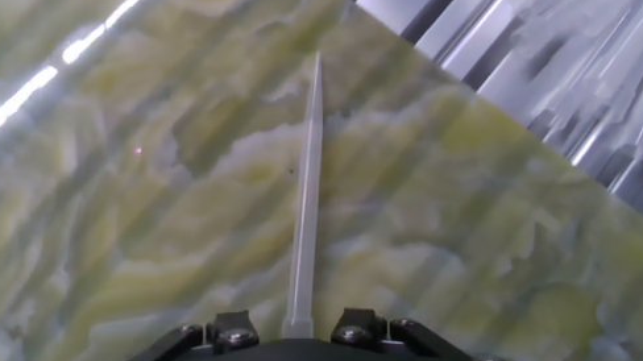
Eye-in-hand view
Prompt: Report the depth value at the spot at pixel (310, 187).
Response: Around 11.4 inches.

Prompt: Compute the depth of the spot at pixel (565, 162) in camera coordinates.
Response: Around 11.7 inches.

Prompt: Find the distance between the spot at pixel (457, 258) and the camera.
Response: Around 11.2 inches.

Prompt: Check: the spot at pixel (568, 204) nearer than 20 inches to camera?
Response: Yes.

